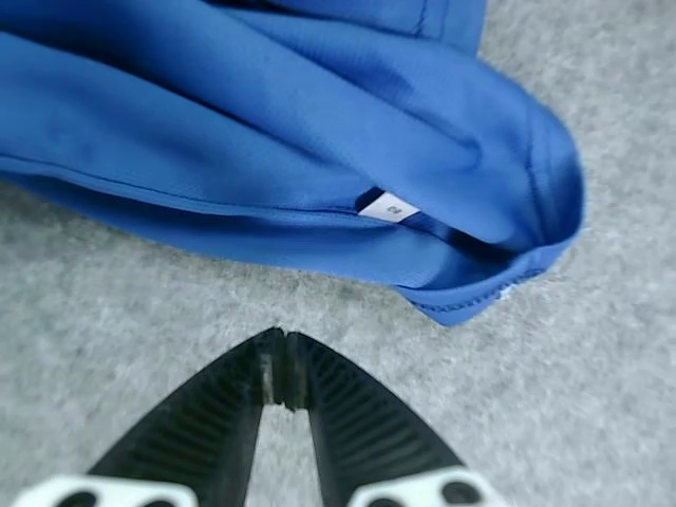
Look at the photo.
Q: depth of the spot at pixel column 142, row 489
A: The distance from the camera to the spot at pixel column 142, row 489 comes out to 74mm.
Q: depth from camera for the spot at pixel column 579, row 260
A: In camera coordinates, the spot at pixel column 579, row 260 has a depth of 171mm.
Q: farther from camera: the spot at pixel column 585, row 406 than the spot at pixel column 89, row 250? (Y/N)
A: Y
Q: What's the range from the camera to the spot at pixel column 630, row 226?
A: Measured from the camera, the spot at pixel column 630, row 226 is 172mm away.
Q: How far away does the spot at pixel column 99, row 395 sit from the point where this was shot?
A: The range from the camera to the spot at pixel column 99, row 395 is 159mm.
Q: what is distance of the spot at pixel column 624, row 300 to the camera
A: The distance from the camera to the spot at pixel column 624, row 300 comes out to 175mm.
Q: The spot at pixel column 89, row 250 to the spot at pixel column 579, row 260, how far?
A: The distance of the spot at pixel column 89, row 250 from the spot at pixel column 579, row 260 is about 166mm.
